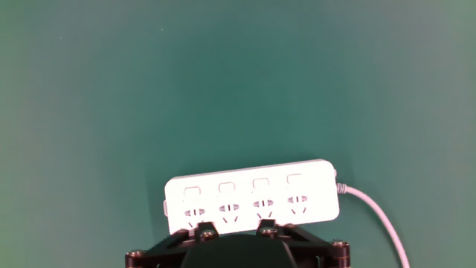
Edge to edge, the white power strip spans 74 mm.
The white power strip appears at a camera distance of 414 mm.
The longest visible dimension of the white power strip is 211 mm.
